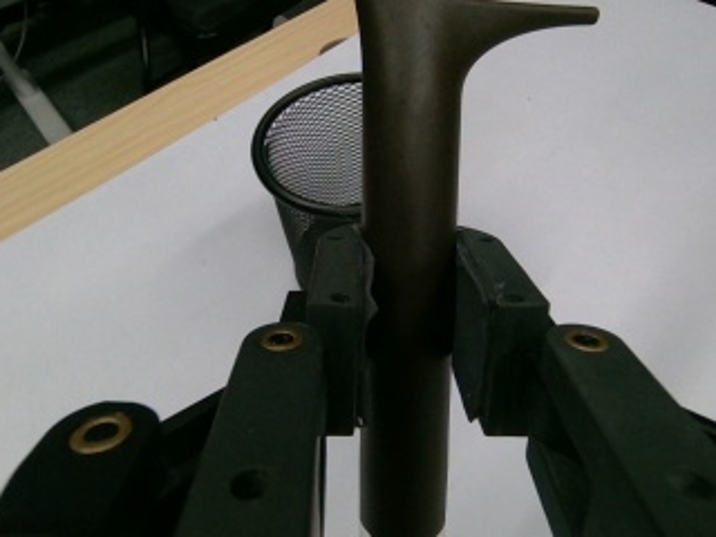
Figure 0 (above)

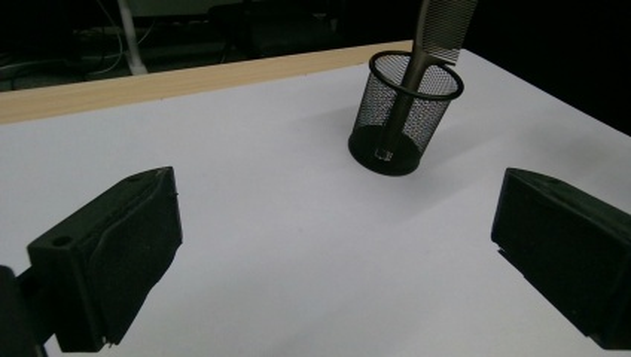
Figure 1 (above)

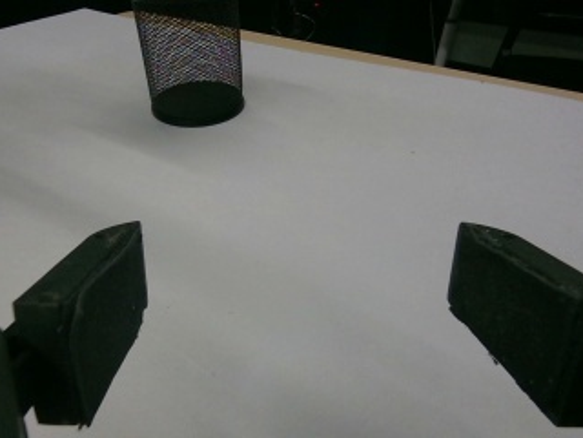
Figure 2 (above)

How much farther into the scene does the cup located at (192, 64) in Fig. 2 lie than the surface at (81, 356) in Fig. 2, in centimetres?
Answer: 22.9 cm.
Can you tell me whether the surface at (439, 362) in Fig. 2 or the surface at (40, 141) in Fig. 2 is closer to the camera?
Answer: The surface at (439, 362) in Fig. 2.
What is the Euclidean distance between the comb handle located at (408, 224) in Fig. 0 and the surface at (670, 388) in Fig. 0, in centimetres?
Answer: 22.7 cm.
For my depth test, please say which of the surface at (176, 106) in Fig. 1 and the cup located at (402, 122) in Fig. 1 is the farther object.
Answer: The surface at (176, 106) in Fig. 1.
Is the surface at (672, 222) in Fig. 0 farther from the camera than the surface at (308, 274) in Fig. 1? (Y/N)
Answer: Y.
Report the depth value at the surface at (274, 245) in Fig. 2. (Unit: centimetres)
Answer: 22.2 cm.
